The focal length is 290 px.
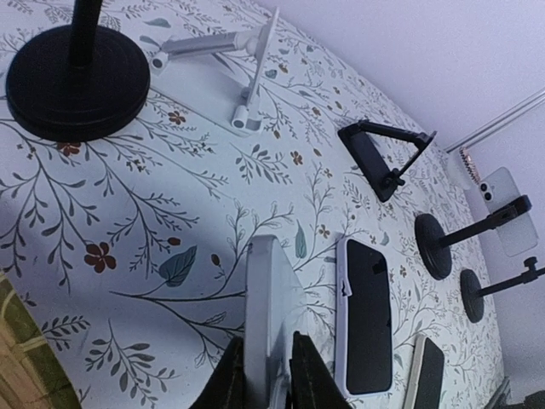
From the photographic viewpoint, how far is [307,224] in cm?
26.0

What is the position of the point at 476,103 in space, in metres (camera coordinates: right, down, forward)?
(0.587, -0.275, 0.651)

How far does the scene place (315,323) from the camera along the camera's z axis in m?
0.218

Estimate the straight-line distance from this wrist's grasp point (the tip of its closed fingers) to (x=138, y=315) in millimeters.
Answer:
91

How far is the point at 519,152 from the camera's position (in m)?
0.647

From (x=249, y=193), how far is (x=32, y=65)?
195 millimetres

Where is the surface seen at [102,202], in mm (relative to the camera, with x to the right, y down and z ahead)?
(-102, 1, 158)

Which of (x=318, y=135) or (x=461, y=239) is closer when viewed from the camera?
(x=318, y=135)

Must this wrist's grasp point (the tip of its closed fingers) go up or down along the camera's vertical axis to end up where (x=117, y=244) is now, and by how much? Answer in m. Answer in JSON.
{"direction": "up", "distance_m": 0.026}

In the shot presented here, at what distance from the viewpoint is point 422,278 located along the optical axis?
0.362 m

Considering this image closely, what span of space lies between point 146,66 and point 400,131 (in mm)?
301

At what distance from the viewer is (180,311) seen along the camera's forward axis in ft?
0.526

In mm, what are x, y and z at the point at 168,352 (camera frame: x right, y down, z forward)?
(-58, 87, 145)

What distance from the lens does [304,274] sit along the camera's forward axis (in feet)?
0.763

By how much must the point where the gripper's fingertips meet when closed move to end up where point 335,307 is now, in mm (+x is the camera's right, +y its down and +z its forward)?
(57, 42, 145)

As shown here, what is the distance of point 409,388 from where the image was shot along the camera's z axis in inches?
9.68

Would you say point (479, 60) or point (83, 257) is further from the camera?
point (479, 60)

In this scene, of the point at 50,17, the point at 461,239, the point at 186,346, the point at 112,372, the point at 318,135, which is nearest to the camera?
the point at 112,372

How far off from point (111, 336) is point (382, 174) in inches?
14.63

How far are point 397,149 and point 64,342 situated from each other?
0.541 m

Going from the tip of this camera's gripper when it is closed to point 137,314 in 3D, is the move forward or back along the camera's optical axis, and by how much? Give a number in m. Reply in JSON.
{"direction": "forward", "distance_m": 0.050}

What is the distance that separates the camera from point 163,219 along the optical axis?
180 millimetres

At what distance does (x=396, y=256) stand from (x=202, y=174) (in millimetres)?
259

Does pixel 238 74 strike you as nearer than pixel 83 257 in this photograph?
No

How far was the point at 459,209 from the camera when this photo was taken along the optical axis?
2.100 feet

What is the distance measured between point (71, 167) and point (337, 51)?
540 millimetres

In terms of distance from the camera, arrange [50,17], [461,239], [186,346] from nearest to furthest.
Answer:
[186,346] < [50,17] < [461,239]
